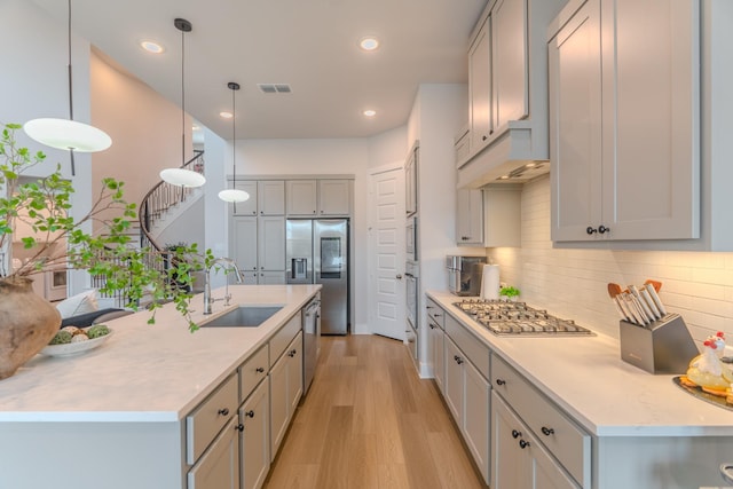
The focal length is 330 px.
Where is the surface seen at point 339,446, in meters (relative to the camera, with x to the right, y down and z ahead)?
(-0.19, 1.41, 2.34)

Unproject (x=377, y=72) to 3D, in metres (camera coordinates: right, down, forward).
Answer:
(0.11, -1.71, 3.32)

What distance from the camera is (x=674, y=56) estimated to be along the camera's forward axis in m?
0.99

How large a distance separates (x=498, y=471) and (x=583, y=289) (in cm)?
110

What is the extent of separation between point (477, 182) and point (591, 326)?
117 cm

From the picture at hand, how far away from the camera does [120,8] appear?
2406mm

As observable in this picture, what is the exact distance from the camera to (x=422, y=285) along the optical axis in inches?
139

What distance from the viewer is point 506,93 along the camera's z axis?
197 cm

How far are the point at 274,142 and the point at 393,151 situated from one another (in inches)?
77.8

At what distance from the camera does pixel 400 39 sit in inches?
110

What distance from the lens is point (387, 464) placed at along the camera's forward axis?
2.15 meters

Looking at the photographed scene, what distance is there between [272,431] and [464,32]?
126 inches

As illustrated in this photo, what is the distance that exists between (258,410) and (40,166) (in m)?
4.86

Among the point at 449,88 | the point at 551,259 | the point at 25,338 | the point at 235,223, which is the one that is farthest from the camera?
the point at 235,223

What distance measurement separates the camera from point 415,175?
378 cm

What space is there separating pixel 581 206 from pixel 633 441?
35.0 inches

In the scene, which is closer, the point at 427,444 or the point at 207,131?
the point at 427,444

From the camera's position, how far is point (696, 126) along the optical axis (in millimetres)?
937

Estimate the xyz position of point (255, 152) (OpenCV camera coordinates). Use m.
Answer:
(-1.80, -1.49, 5.42)

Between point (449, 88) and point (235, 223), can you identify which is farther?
point (235, 223)

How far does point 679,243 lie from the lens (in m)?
1.01

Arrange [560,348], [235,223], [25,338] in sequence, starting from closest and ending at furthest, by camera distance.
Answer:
[25,338], [560,348], [235,223]
